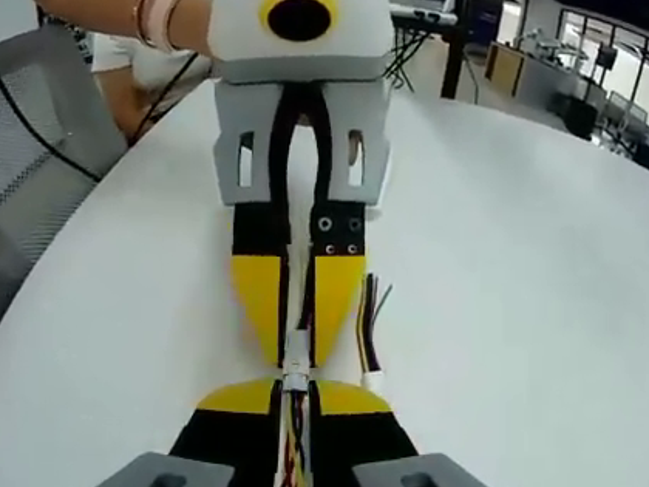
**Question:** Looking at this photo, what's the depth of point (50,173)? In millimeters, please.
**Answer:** Roughly 207 mm from the viewpoint.

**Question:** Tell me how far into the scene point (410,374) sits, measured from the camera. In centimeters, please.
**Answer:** Maybe 15.3 cm.

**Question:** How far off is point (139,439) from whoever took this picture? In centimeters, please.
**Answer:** 10.9 cm, roughly.

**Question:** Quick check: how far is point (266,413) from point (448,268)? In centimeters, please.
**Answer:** Approximately 16.5 cm.

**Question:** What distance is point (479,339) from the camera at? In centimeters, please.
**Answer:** It's 17.1 cm away.

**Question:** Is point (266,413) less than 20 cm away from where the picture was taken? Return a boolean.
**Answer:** True

